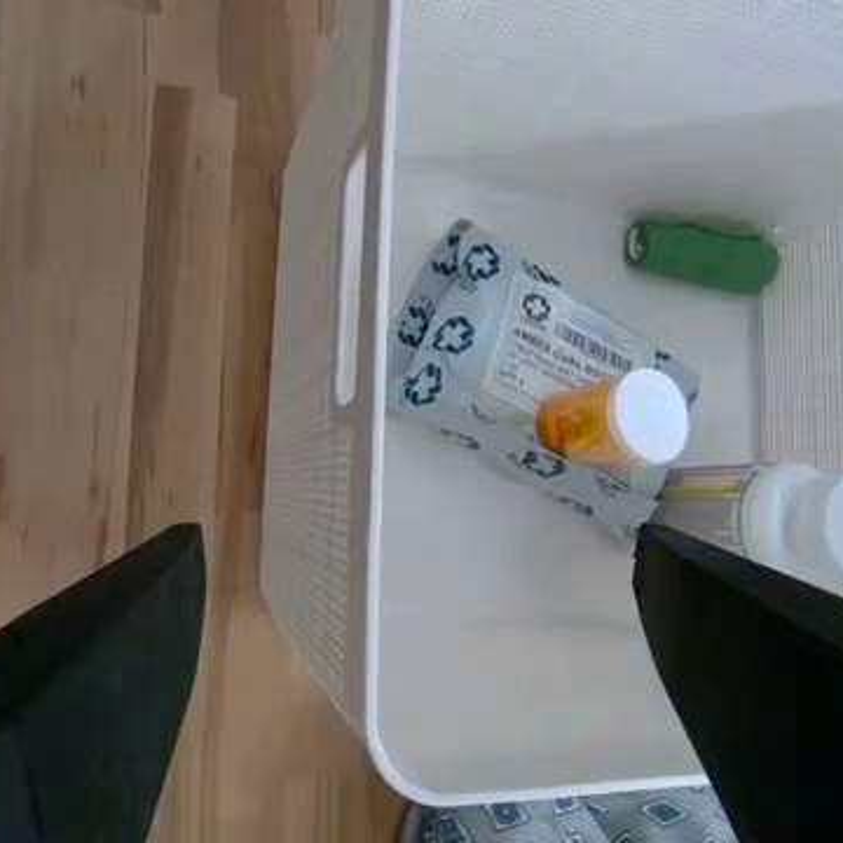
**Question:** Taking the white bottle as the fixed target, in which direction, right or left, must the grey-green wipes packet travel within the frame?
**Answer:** Right

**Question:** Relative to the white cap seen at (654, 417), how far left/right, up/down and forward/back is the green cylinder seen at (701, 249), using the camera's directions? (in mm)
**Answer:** Right: 83 millimeters, up: 109 millimeters, forward: 135 millimeters

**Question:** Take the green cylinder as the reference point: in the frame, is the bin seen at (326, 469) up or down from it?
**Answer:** Down

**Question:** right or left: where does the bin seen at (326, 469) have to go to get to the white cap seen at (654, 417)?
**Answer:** Right

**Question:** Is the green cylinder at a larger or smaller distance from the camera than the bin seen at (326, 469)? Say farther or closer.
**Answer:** Farther

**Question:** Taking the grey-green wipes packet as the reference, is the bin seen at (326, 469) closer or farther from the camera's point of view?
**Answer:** Closer

